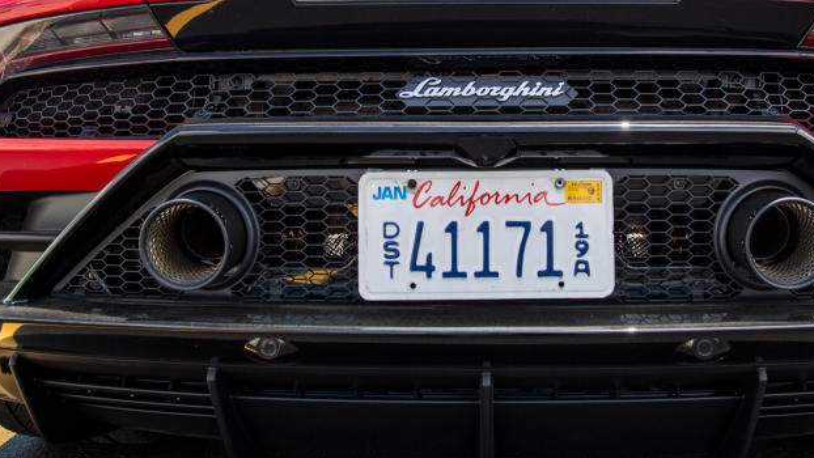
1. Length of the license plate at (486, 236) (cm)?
34.6 cm
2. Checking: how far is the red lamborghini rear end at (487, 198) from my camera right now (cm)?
113.6 cm
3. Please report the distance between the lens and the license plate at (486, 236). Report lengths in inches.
44.7 in
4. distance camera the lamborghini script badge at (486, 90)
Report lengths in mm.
1177 mm
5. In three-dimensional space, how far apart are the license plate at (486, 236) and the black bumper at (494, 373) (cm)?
18.3 cm
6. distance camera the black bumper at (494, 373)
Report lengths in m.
1.075 m
